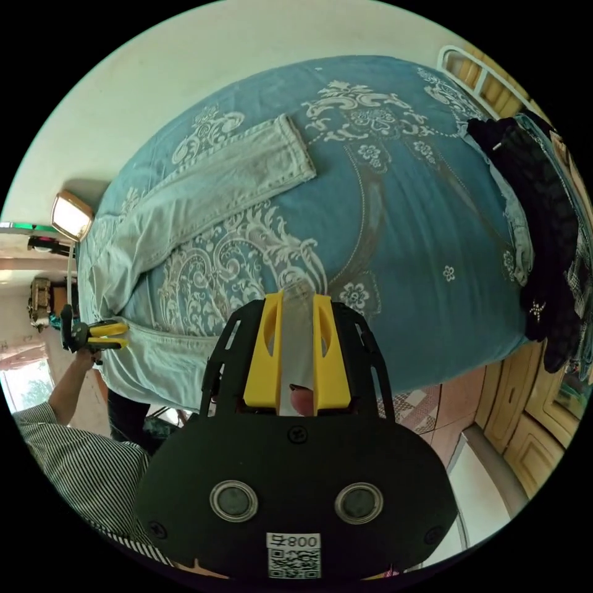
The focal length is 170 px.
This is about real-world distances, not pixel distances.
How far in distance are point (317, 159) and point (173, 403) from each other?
674mm

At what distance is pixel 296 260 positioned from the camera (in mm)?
277

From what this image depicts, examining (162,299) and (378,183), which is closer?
(378,183)

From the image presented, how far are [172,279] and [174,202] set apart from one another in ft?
0.672

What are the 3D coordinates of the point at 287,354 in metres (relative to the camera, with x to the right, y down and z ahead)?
(-0.020, 0.091, 0.284)

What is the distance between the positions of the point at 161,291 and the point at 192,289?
0.404 feet

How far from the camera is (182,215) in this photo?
12.67 inches

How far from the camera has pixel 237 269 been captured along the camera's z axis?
0.302 metres

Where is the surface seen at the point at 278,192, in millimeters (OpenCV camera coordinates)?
(-39, -198, 275)

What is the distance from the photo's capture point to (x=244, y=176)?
285mm

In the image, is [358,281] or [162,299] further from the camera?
[162,299]

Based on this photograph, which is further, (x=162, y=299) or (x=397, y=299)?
(x=162, y=299)

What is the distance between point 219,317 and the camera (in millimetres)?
311

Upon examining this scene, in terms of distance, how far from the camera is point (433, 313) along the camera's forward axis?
0.229 meters

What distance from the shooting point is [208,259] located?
0.317 m

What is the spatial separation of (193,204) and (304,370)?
427mm

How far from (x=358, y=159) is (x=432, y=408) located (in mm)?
1256

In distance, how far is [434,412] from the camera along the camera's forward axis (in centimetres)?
72.8

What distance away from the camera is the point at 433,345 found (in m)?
0.231

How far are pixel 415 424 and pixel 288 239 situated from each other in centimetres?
124.8

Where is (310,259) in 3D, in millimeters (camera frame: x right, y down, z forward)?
(18, -67, 272)
